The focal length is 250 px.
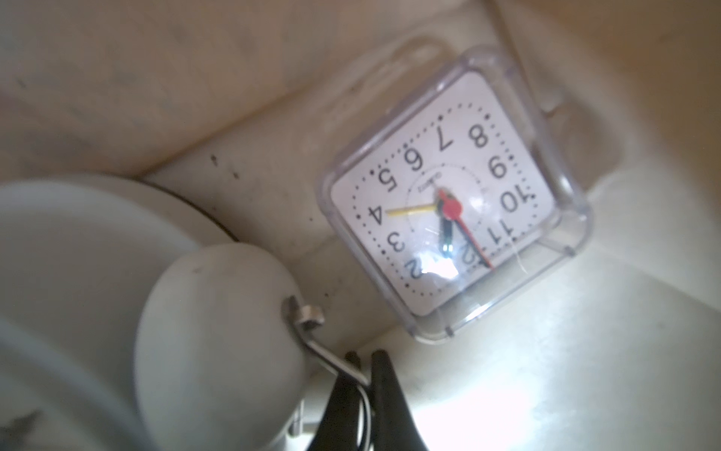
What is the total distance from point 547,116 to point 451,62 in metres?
0.034

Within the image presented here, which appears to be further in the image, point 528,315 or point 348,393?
point 528,315

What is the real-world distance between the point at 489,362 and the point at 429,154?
0.078m

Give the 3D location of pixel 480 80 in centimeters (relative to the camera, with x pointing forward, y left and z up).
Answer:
(8.0, -3.7, 4.2)

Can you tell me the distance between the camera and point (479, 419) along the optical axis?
0.103m

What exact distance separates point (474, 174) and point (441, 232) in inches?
0.86

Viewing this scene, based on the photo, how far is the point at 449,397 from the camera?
0.338ft

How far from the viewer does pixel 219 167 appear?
0.097m

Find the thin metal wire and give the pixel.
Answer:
(328, 357)

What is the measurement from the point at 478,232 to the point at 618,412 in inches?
3.20

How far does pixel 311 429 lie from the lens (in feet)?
0.365

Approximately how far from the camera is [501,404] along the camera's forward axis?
3.96 inches

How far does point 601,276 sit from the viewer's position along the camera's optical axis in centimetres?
8.6

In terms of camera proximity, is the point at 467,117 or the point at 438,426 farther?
the point at 438,426

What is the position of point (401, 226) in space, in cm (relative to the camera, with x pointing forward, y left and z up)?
(9.4, -1.4, -0.1)

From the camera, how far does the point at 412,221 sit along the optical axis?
9.3 centimetres

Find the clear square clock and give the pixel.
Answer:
[448,202]

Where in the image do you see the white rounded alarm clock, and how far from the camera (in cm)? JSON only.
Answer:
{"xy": [421, 226], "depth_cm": 9.3}

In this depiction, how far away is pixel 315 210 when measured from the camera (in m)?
0.096
